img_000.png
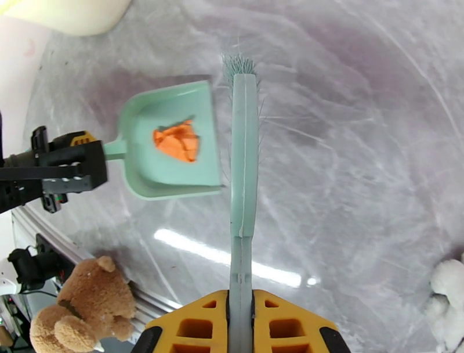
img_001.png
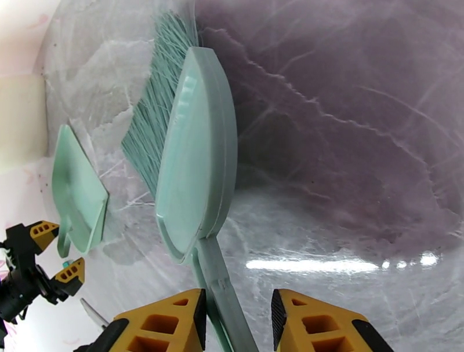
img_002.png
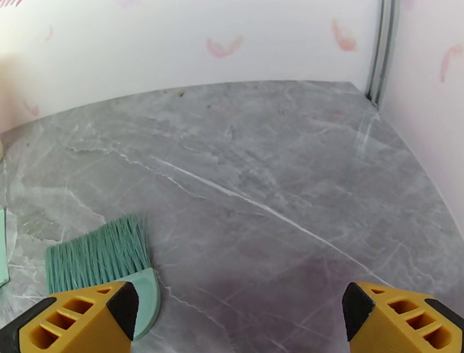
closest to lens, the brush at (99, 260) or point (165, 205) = brush at (99, 260)
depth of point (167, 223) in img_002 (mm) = 217
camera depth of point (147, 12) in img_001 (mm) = 139
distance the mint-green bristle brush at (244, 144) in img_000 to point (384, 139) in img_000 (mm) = 253
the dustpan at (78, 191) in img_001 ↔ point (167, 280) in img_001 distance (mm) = 191
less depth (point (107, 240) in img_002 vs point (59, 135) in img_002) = point (107, 240) in img_002
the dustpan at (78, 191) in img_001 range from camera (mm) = 281
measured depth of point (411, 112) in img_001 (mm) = 75
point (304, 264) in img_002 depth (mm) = 182
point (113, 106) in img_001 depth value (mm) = 184
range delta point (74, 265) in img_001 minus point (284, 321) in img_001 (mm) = 203
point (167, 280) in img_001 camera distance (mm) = 198
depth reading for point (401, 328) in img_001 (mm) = 90
